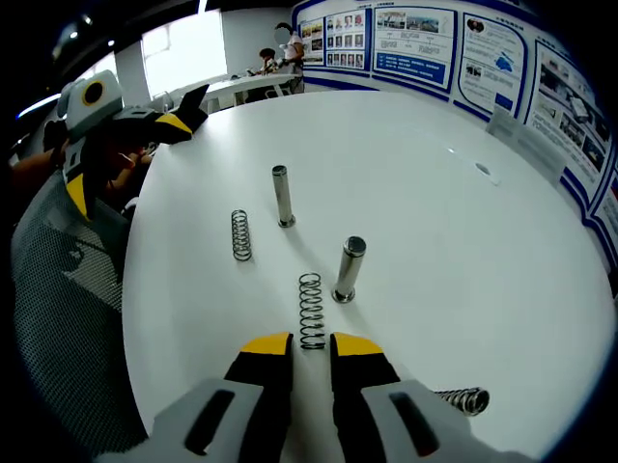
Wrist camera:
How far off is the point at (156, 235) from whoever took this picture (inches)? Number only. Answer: 7.3
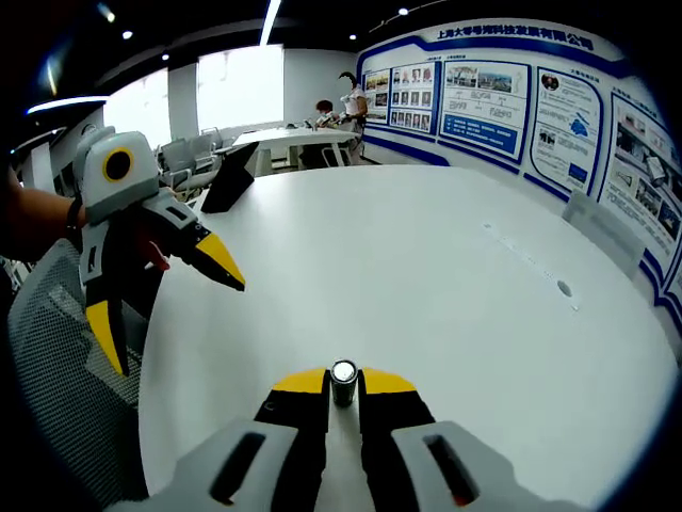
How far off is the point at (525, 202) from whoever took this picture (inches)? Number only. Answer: 24.1
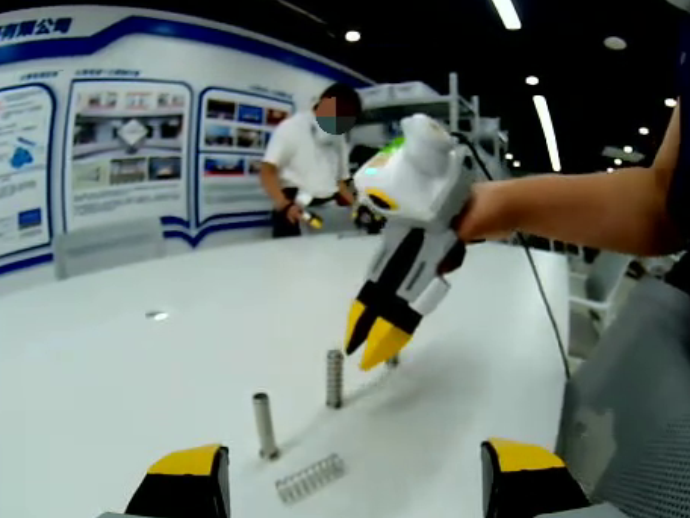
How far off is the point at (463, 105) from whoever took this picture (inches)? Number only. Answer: 91.5
